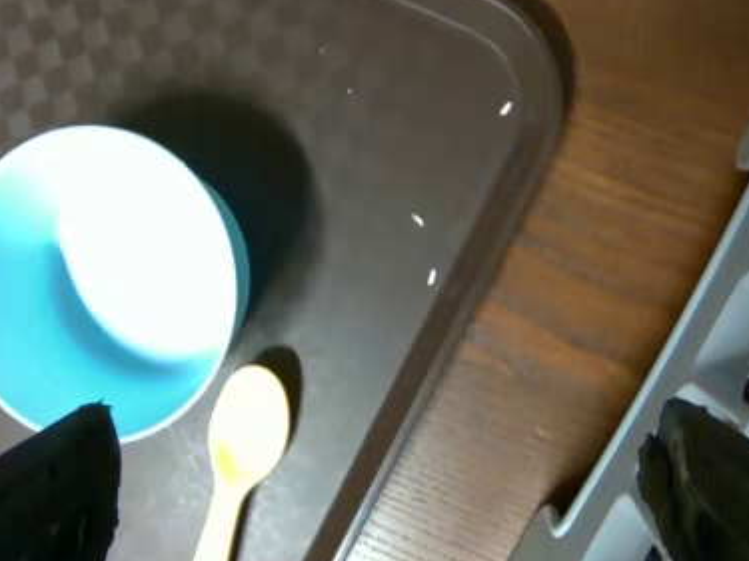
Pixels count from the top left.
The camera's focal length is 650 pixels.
gripper lateral delta to the large dark brown serving tray at [146, 2]: 103 mm to the left
wrist image vertical delta from the tool axis to the large dark brown serving tray at [146, 2]: 40 mm up
finger-to-pale yellow plastic spoon at [248, 434] gap: 195 mm
axial distance tip to the large dark brown serving tray at [146, 2]: 230 mm
